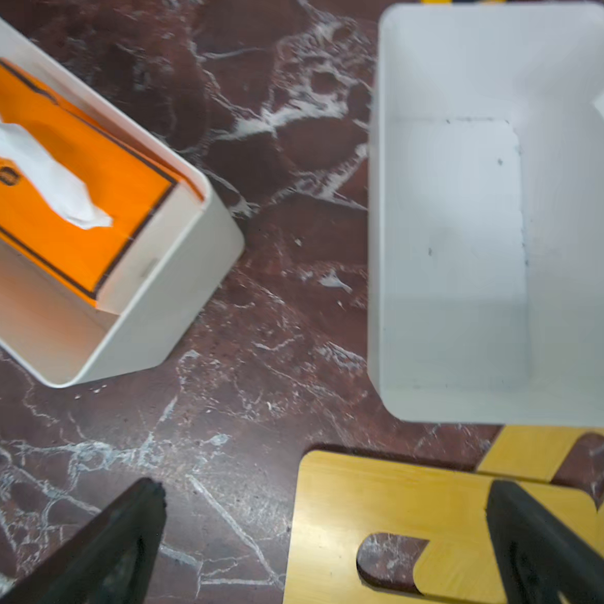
**Say the tissue pack @ (100, 261) is blown leftward. Does it drift toward the middle or the edge of the image?**
the edge

**Suppose the robot wants the box @ (197, 257) to leave its view as fast as possible. Should it rotate the camera right or left?**
right

**To shove the box @ (197, 257) toward the middle of the image, which side of it do you press on, right or left?**
left

